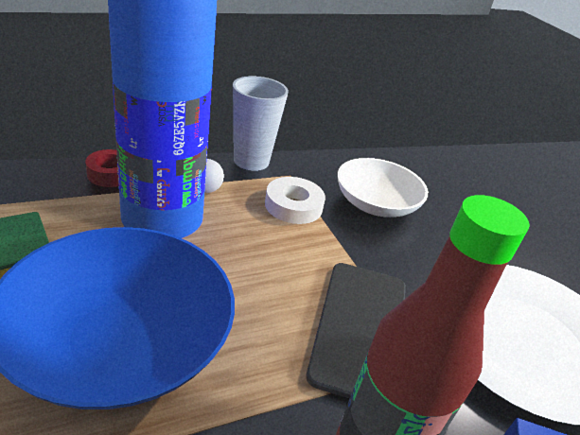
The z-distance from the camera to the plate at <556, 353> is 484mm.
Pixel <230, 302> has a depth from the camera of 414mm.
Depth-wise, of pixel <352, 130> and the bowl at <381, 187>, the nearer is the bowl at <381, 187>.
